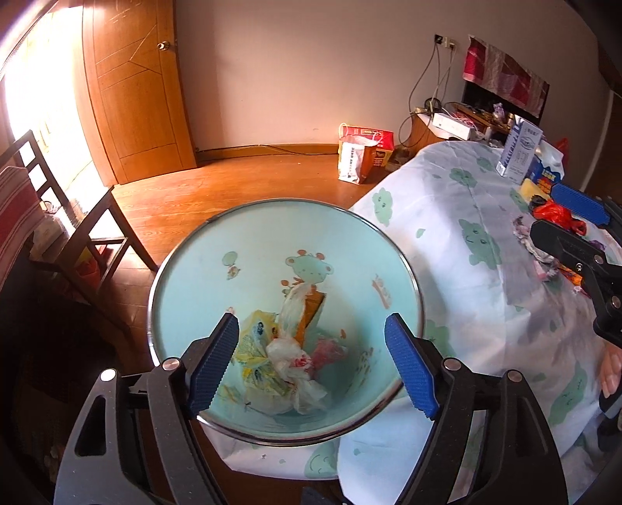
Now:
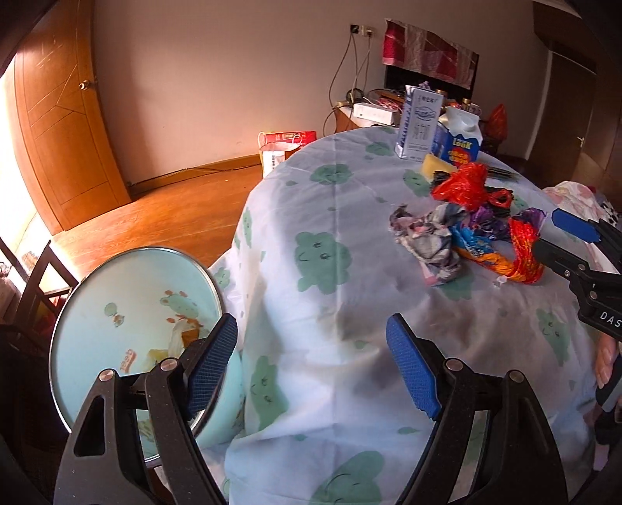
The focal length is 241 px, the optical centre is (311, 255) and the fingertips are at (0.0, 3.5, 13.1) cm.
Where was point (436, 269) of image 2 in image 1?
[547, 268]
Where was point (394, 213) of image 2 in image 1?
[515, 221]
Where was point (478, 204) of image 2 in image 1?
[566, 228]
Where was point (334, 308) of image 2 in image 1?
[499, 280]
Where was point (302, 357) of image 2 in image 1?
[471, 318]
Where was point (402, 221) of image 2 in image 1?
[522, 228]
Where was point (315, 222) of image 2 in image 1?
[468, 213]
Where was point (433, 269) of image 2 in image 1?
[544, 268]
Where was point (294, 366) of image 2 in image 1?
[464, 326]
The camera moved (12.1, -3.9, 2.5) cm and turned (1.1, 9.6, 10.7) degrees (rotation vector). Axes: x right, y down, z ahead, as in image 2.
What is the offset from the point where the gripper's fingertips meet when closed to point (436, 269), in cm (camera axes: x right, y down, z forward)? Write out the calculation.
In image 1: (547, 268)
Lens distortion: too large to triangulate
Depth ≈ 18.0 cm
Right of the camera ≈ 10.4 cm
Down from the camera ≈ 1.2 cm
Offset = (right, down, depth) - fingertips = (10.4, 1.2, 18.0) - (0.0, 3.5, 13.1) = (10.4, -2.3, 4.9) cm
Would the fingertips close on that exact spot? no
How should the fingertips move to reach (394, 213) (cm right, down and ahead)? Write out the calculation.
In image 1: (515, 221)
Lens distortion: too large to triangulate
Depth ≈ 23.6 cm
Right of the camera ≈ 8.6 cm
Down from the camera ≈ -4.3 cm
Offset = (right, down, depth) - fingertips = (8.6, -4.3, 23.6) - (0.0, 3.5, 13.1) = (8.6, -7.8, 10.5) cm
Would the fingertips close on that exact spot? no
